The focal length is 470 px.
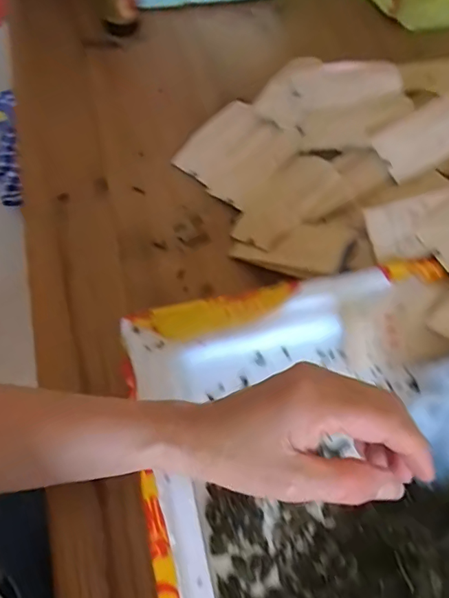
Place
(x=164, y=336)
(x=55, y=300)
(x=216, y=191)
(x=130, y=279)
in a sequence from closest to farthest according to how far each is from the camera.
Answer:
1. (x=164, y=336)
2. (x=130, y=279)
3. (x=216, y=191)
4. (x=55, y=300)

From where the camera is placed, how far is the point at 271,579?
29.3 cm

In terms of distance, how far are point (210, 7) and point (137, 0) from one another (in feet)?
0.313

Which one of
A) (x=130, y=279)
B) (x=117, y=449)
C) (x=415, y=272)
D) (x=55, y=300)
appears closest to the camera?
(x=117, y=449)

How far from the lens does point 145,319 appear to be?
13.78 inches

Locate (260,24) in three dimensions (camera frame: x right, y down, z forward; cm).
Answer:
(4.7, -35.6, 63.6)

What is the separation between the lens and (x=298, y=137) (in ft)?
1.628

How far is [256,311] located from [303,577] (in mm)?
187

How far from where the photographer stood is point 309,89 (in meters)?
0.505

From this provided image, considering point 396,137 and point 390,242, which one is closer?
point 390,242

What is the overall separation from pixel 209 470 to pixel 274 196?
300 mm

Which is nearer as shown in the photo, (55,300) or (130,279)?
(130,279)

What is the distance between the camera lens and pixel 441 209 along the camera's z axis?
39.8 centimetres

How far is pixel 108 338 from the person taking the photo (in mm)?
399

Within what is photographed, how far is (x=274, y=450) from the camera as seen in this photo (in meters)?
0.229

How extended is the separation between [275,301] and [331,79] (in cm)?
27.1

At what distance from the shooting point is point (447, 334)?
1.163 feet

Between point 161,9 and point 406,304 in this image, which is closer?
point 406,304

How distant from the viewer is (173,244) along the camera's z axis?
0.462 m

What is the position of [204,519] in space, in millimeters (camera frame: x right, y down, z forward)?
(-13, 150, 311)

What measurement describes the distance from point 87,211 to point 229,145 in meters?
0.161

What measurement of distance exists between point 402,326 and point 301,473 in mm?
187

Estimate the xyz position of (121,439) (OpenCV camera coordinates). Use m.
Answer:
(-0.058, 0.079, 0.261)
